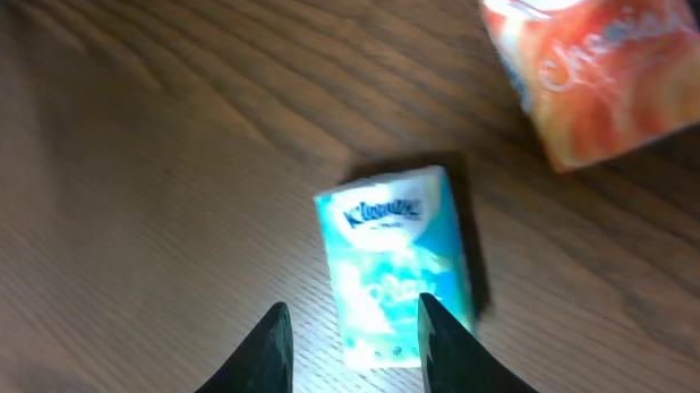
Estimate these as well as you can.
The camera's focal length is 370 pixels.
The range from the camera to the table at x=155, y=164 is 20.4 centimeters.
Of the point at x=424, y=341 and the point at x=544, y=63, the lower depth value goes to the point at x=424, y=341.
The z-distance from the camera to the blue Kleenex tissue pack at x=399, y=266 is 13.7 centimeters.
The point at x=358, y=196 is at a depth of 14.1 centimeters.
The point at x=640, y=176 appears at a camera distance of 14.1 centimeters.
